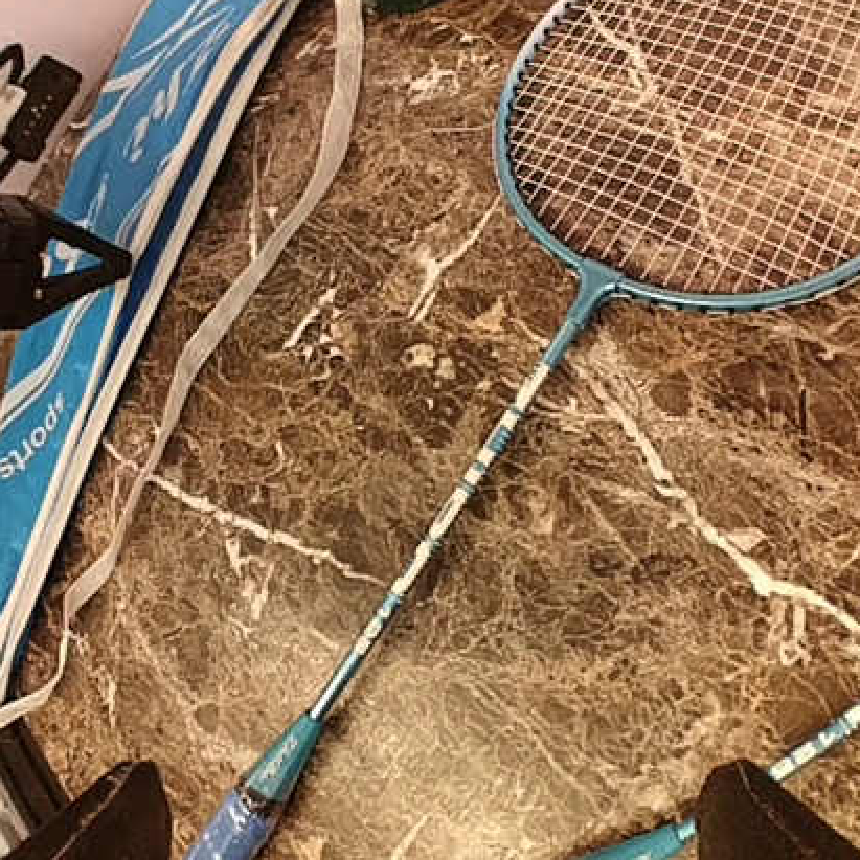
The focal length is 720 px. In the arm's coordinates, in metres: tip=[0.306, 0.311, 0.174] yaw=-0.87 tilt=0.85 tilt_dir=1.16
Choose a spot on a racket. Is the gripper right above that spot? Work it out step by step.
Racket: pixel (727, 120)
Spot straight below the gripper: (645, 709)
Error right in the image ~ 0.062 m
Error up in the image ~ 0.228 m
Image right, in the arm's axes = (cos(yaw), sin(yaw)) = (cos(-0.87), sin(-0.87)) = (0.645, -0.764)
Image up, in the arm's axes = (-sin(yaw), cos(yaw)) = (0.764, 0.645)
Move = error right * image right + error up * image up = 0.062 * (0.645, -0.764) + 0.228 * (0.764, 0.645) = (0.214, 0.100) m
New position = tip + move = (0.306, 0.311) + (0.214, 0.100) = (0.520, 0.411) m
Distance to move = sqrt(0.214**2 + 0.100**2) = 0.236 m
Lined up (within 0.02 m)? 0.236 >= 0.02, so no
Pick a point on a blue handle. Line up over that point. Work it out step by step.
Blue handle: pixel (237, 831)
Spot straight below the gripper: (645, 709)
Error right in the image ~ -0.170 m
Error up in the image ~ -0.060 m
Image right, in the arm's axes = (cos(yaw), sin(yaw)) = (cos(-0.87), sin(-0.87)) = (0.645, -0.764)
Image up, in the arm's axes = (-sin(yaw), cos(yaw)) = (0.764, 0.645)
Move = error right * image right + error up * image up = -0.170 * (0.645, -0.764) + (-0.060) * (0.764, 0.645) = (-0.155, 0.091) m
New position = tip + move = (0.306, 0.311) + (-0.155, 0.091) = (0.151, 0.402) m
Distance to move = sqrt((-0.155)**2 + 0.091**2) = 0.180 m
Already lined up (within 0.02 m)? 0.180 >= 0.02, so no
